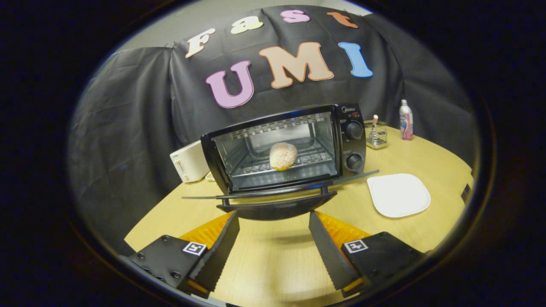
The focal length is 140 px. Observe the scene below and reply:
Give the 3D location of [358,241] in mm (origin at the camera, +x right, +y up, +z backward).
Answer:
(55, -63, -64)

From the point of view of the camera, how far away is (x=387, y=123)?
63.9 cm

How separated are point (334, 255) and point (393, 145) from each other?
57.9cm

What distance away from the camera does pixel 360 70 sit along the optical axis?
1.745 feet

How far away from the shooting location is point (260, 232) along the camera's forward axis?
0.711 ft

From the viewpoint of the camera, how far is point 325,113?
0.244 meters

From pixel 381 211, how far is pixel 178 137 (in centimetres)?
111.4

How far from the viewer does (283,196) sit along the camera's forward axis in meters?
0.311

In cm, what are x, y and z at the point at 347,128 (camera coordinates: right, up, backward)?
(13.6, 6.6, -23.8)

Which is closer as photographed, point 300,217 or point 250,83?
point 300,217

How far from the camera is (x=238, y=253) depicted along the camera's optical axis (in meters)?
0.169

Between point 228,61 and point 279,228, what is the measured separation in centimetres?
95.4

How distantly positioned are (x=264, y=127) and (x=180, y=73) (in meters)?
1.020

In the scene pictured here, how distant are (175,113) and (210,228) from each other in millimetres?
1024

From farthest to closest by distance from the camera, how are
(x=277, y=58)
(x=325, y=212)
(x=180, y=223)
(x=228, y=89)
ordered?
(x=228, y=89) → (x=277, y=58) → (x=180, y=223) → (x=325, y=212)

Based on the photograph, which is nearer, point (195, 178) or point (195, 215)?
point (195, 215)

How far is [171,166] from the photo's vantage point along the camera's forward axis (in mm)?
728

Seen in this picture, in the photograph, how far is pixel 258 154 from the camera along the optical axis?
0.504m

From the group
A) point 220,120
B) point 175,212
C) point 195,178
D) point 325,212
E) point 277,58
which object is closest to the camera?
point 325,212

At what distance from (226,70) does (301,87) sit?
46.5cm

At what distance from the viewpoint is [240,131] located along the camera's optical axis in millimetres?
275

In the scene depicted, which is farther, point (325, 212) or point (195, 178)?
point (195, 178)

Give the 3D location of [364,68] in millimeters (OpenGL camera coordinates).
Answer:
(513, 607, -518)
